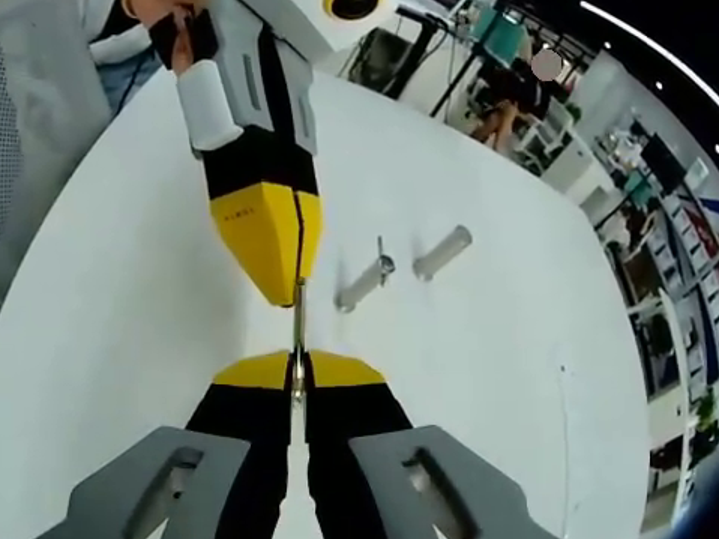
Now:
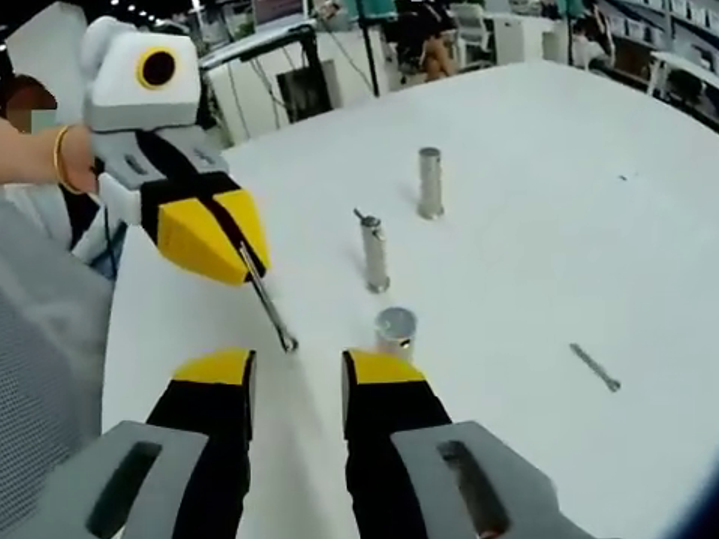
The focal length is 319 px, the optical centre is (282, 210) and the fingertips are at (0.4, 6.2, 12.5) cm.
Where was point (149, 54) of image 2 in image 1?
out of view
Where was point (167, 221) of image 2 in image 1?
[256, 201]
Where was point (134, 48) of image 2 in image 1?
out of view
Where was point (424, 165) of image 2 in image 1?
[450, 239]
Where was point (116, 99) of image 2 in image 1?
out of view
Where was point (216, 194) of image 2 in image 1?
[302, 193]
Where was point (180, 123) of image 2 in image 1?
[303, 55]
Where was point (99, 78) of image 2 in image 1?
out of view
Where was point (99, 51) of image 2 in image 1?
out of view
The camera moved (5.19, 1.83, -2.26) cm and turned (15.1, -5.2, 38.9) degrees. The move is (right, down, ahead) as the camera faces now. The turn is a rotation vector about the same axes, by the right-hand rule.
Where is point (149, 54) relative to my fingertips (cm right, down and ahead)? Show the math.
Same point in image 1: out of view, so can't triangulate
Estimated depth: about 16.1 cm
Right of the camera: about -7.9 cm
Down from the camera: about -9.3 cm
Offset = (right, down, depth) - fingertips = (-7.9, -9.3, 16.1) - (0.4, 6.2, 12.5) = (-8.3, -15.5, 3.6) cm
Between the fingers? no
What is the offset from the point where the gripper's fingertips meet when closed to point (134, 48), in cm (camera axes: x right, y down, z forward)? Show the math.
Same point in image 1: out of view, so can't triangulate
Estimated depth: about 15.5 cm
Right of the camera: about -8.7 cm
Down from the camera: about -9.5 cm
Offset = (right, down, depth) - fingertips = (-8.7, -9.5, 15.5) - (0.4, 6.2, 12.5) = (-9.1, -15.7, 3.0) cm
Between the fingers? no
